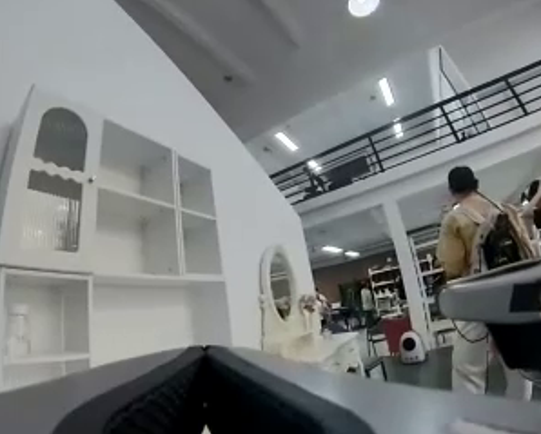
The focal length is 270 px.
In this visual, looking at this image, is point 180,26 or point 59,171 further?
point 180,26

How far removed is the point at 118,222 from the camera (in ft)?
3.690

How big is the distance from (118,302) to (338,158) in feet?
16.498

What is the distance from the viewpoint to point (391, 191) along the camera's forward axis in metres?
4.747

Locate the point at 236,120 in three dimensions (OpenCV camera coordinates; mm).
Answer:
(-745, -2299, 6278)

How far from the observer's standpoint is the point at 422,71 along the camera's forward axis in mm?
5650

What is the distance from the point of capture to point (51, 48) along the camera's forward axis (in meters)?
0.992

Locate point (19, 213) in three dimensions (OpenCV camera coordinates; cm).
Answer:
(-68.2, -0.9, 55.3)

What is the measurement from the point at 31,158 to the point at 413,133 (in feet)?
18.824

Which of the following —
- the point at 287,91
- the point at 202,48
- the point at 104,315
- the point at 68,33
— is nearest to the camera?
the point at 104,315

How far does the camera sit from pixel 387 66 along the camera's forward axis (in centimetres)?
554.1

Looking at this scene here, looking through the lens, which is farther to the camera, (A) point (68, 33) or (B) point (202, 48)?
(B) point (202, 48)

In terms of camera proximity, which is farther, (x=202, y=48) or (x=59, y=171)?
(x=202, y=48)

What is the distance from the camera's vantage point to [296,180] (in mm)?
5967

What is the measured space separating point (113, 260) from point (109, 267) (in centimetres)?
3.9

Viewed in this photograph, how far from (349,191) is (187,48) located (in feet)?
14.006

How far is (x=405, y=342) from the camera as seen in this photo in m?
3.578

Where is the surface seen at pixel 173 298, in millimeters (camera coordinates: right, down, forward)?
(-479, 420, 1288)

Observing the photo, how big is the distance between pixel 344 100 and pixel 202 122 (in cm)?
489.4

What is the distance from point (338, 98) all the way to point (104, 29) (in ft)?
18.127

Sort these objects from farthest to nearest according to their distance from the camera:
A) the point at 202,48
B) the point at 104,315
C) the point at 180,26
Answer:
1. the point at 202,48
2. the point at 180,26
3. the point at 104,315

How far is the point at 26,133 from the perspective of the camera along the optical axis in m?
0.616

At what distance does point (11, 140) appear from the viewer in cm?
68.9
